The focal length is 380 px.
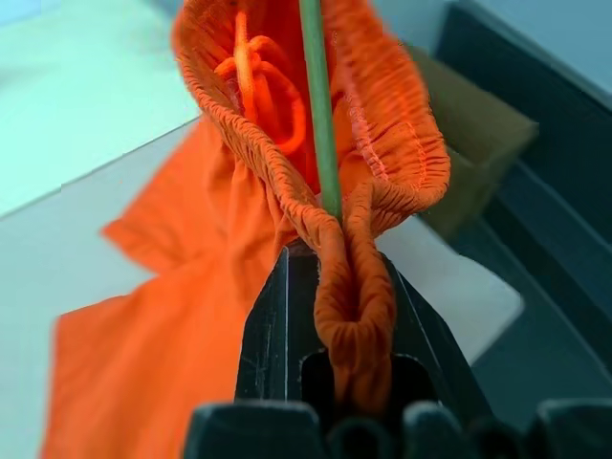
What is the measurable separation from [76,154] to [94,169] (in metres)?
0.038

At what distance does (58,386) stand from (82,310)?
6.4cm

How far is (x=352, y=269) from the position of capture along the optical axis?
0.067m

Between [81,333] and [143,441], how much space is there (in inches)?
3.61

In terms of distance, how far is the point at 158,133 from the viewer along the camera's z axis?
456mm

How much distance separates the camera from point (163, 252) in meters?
0.339

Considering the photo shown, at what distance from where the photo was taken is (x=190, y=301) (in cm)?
28.1

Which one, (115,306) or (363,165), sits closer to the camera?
(363,165)

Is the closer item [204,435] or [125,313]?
[204,435]

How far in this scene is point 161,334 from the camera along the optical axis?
10.51 inches

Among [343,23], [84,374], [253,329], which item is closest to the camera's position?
[253,329]

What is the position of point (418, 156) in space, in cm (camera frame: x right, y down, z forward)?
(3.9, -2.4, 12.6)

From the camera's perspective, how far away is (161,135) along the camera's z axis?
45.4 centimetres

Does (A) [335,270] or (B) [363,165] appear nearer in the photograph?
(A) [335,270]

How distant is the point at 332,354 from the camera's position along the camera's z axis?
0.187 feet

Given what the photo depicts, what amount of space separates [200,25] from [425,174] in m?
0.093

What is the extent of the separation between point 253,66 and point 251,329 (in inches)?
3.81

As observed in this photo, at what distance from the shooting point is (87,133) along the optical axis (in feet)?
1.497

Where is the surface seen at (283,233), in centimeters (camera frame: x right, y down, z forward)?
(-0.5, 0.2, 11.3)

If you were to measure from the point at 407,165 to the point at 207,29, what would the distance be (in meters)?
0.085

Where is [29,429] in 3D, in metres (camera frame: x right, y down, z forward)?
(-0.193, 0.145, 0.268)

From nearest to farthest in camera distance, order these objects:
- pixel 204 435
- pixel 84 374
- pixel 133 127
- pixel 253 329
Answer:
pixel 204 435 → pixel 253 329 → pixel 84 374 → pixel 133 127

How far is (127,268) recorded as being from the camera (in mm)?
341
